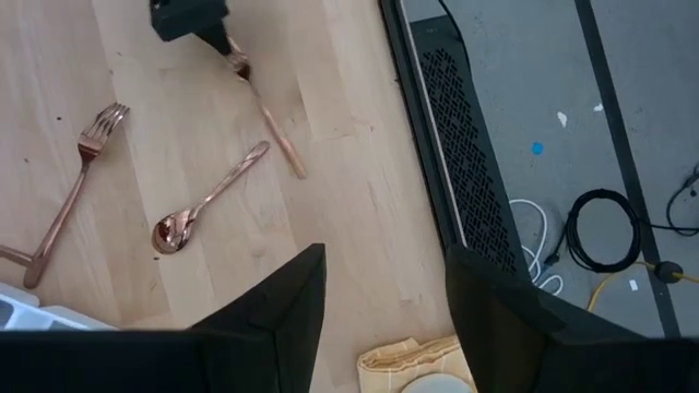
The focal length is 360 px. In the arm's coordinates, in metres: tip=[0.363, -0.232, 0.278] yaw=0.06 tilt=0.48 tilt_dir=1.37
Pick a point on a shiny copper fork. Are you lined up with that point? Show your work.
Shiny copper fork: pixel (93, 138)
Where the gripper would land: (325, 242)
Error right in the picture ≈ -0.231 m
Error up in the picture ≈ 0.101 m
Picture right, in the arm's axes = (cos(yaw), sin(yaw)) = (cos(0.06), sin(0.06)) = (0.998, 0.060)
Picture up, in the arm's axes = (-sin(yaw), cos(yaw)) = (-0.060, 0.998)
Move = error right × picture right + error up × picture up = -0.231 × (0.998, 0.060) + 0.101 × (-0.060, 0.998) = (-0.237, 0.087) m
Target = tip + move = (0.363, -0.232) + (-0.237, 0.087) = (0.126, -0.145) m
Length of the move = √((-0.237)² + 0.087²) = 0.252 m
Lined up (within 0.02 m)? 0.252 ≥ 0.02, so no
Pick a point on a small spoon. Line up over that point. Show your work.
Small spoon: pixel (173, 227)
Where the gripper would land: (325, 242)
Error right in the picture ≈ -0.158 m
Error up in the picture ≈ 0.015 m
Picture right, in the arm's axes = (cos(yaw), sin(yaw)) = (cos(0.06), sin(0.06)) = (0.998, 0.060)
Picture up, in the arm's axes = (-sin(yaw), cos(yaw)) = (-0.060, 0.998)
Move = error right × picture right + error up × picture up = -0.158 × (0.998, 0.060) + 0.015 × (-0.060, 0.998) = (-0.159, 0.005) m
Target = tip + move = (0.363, -0.232) + (-0.159, 0.005) = (0.204, -0.227) m
Length of the move = √((-0.159)² + 0.005²) = 0.159 m
Lined up to begin with (within 0.02 m)? 0.159 ≥ 0.02, so no
